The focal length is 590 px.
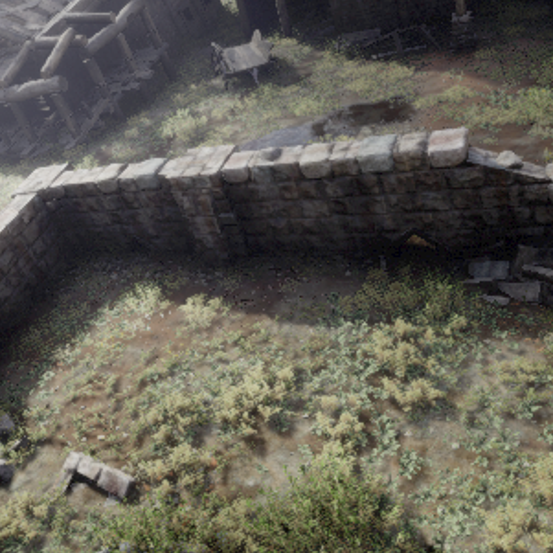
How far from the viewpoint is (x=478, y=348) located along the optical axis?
10661 mm

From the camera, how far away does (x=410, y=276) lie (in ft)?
41.0

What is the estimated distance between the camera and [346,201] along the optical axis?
12.4 metres

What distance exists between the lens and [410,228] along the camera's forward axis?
1240 centimetres

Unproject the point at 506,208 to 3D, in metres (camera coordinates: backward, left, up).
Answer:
(-11.62, -4.07, 1.31)

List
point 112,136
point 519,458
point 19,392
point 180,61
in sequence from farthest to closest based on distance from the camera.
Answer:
point 180,61 > point 112,136 > point 19,392 > point 519,458

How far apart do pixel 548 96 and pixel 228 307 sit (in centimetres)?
1038

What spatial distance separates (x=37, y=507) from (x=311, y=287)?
22.0 ft

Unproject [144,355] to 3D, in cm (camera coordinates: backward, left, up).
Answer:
(-1183, 274, -158)

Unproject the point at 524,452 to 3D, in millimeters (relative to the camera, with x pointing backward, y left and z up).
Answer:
(-8933, -3251, -2343)

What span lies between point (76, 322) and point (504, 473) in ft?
29.2

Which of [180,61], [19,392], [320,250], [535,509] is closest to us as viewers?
[535,509]

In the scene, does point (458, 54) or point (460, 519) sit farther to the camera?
point (458, 54)

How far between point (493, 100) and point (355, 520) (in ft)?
45.5

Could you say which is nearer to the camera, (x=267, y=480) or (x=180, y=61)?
(x=267, y=480)

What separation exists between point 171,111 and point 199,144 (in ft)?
10.7

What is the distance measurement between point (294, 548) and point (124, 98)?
21.4m

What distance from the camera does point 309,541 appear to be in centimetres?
819

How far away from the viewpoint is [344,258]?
43.8ft

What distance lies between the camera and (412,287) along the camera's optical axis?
1222cm

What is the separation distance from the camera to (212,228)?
519 inches

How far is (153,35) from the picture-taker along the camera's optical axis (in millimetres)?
25015

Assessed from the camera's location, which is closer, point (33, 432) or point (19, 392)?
point (33, 432)
